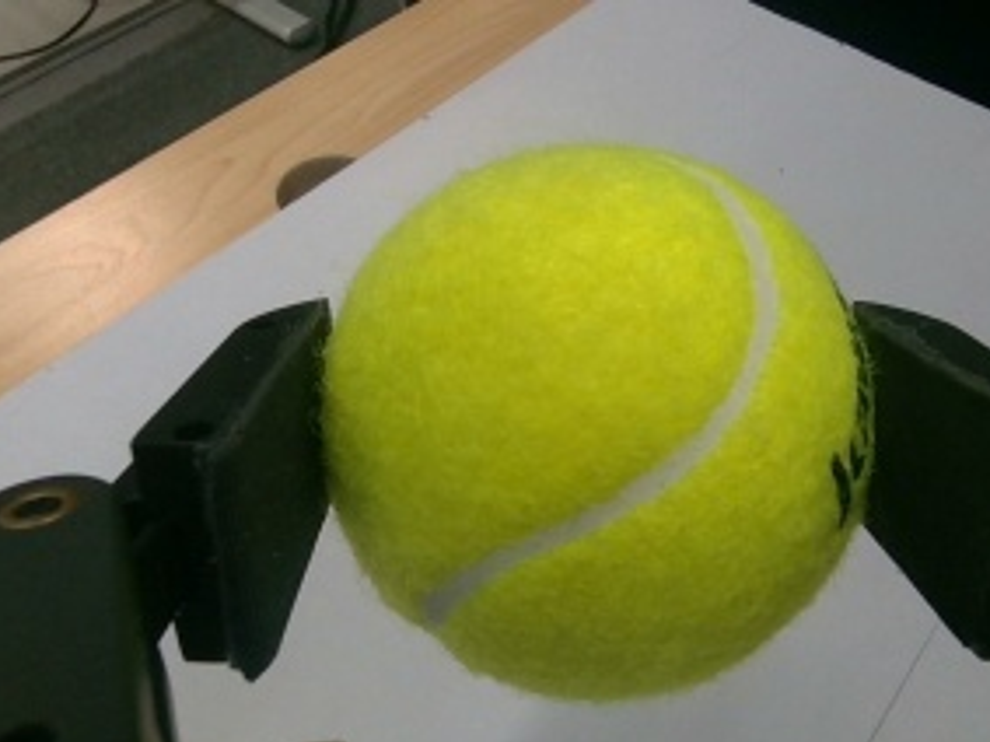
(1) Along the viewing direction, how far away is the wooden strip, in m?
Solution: Close to 0.346 metres.
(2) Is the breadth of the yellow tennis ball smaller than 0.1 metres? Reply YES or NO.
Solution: YES
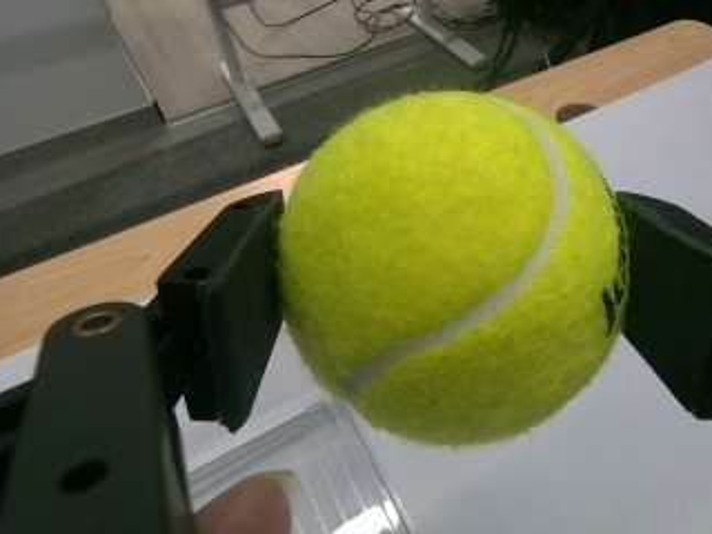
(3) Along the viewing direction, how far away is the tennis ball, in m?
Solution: Close to 0.078 metres.
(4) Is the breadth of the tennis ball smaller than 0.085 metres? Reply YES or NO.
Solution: YES
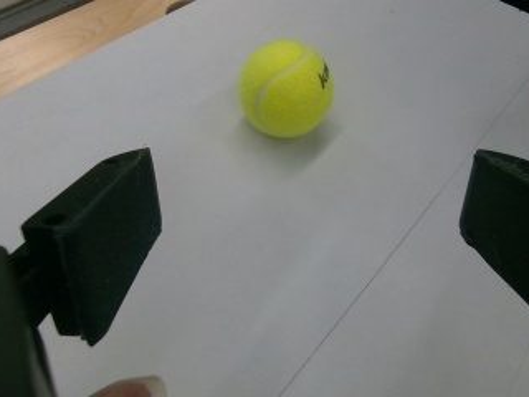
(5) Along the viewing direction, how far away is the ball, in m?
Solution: Close to 0.226 metres.
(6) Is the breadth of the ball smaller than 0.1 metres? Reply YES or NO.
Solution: YES
